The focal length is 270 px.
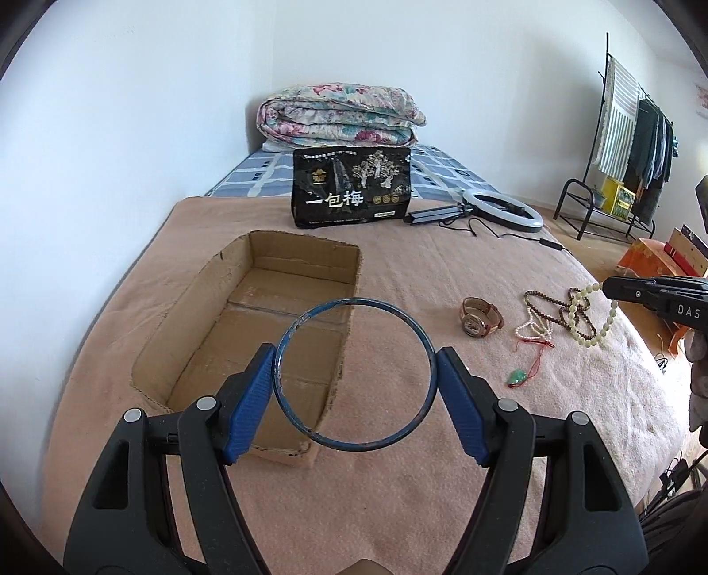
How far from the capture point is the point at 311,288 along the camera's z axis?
1.165ft

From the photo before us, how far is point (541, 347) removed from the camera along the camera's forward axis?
0.300m

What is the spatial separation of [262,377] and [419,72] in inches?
69.80

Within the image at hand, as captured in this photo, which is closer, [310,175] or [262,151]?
[310,175]

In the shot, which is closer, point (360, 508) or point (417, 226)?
point (360, 508)

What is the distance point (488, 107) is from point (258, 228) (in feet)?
5.730

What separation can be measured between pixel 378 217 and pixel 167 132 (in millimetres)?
511

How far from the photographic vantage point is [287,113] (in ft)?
3.180

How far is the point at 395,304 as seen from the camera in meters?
0.353

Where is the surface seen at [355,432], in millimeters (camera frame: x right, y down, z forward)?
(1, 138, 217)

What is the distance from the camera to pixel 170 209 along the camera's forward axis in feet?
1.652

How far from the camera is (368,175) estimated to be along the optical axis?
1.612 feet

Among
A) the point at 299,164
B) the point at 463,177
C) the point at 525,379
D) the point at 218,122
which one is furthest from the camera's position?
the point at 463,177

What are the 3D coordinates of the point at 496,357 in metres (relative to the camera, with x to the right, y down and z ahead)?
(0.171, 0.095, 0.290)

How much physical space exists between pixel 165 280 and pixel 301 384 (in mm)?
278

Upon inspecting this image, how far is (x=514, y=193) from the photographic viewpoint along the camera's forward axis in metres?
1.798

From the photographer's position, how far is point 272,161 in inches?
37.89
